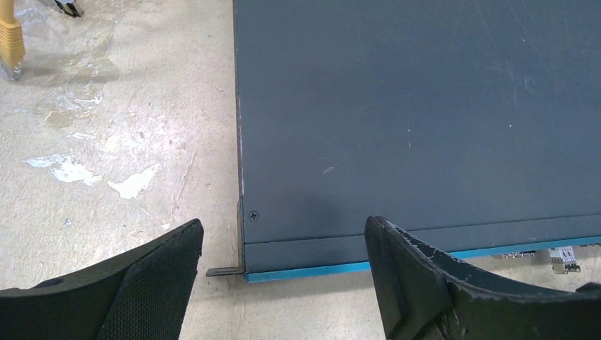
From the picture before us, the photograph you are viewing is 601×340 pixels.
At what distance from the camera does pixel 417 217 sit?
19.2cm

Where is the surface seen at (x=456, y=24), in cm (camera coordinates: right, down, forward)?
(12.2, -12.0, 24.3)

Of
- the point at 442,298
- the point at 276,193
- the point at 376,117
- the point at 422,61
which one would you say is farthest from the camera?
the point at 422,61

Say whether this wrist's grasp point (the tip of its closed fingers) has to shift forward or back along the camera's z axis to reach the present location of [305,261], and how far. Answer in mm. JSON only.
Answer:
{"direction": "forward", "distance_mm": 19}

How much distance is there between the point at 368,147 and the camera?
196mm

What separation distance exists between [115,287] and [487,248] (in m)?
0.211

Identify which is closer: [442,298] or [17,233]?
[442,298]

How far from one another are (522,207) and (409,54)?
0.451ft

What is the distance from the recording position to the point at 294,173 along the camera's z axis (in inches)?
7.04

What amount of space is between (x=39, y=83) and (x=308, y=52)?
177 millimetres

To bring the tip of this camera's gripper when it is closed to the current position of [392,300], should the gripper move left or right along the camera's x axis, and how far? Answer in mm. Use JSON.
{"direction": "right", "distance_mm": 39}

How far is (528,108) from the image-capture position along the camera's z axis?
24.1 cm

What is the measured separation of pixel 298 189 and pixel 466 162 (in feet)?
0.405

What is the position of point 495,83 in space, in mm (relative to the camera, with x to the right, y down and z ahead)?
(150, -71, 238)

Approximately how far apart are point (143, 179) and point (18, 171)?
0.069m

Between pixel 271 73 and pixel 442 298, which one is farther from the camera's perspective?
pixel 271 73

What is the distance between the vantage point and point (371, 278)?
8.63 inches

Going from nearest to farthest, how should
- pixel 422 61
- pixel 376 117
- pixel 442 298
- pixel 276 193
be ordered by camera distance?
pixel 442 298 < pixel 276 193 < pixel 376 117 < pixel 422 61

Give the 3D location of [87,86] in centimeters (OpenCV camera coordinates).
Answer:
(-14.7, -5.8, 20.3)

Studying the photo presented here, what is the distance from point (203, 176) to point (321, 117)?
90 millimetres

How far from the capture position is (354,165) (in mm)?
190

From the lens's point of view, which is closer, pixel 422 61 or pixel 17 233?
pixel 17 233

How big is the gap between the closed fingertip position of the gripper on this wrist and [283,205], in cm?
2.5

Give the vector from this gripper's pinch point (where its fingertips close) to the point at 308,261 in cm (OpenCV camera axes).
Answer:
(1.0, 2.5, 2.0)

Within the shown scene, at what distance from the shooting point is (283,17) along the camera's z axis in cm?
20.3

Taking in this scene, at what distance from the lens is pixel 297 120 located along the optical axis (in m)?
0.188

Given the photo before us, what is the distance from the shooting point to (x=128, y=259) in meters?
0.091
